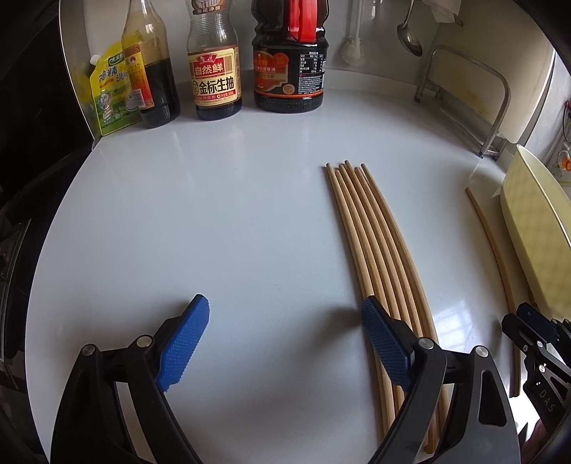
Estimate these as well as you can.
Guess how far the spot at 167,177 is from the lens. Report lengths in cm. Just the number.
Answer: 18.5
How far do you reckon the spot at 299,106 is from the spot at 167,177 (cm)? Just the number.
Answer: 18.6
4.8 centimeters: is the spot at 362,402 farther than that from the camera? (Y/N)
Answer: Y
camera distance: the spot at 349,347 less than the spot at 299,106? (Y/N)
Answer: Y
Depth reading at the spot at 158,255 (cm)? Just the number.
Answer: 13.8
